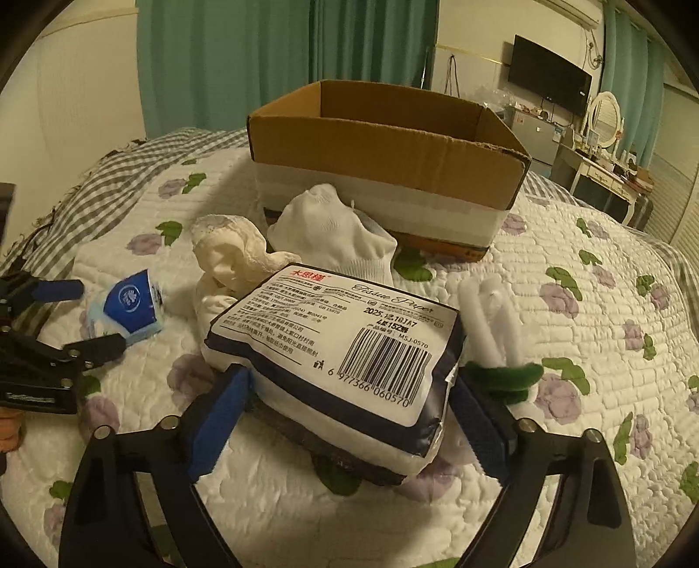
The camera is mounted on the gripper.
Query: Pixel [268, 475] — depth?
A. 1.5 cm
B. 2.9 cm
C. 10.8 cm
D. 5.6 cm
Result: C
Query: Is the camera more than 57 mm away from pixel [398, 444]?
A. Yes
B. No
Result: A
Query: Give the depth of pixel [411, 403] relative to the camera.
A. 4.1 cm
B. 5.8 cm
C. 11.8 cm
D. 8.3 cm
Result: D
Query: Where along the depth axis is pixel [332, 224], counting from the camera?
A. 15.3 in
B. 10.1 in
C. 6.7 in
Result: C
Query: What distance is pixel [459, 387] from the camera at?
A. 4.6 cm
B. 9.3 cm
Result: B
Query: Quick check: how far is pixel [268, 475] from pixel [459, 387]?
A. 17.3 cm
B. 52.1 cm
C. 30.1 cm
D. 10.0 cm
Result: D
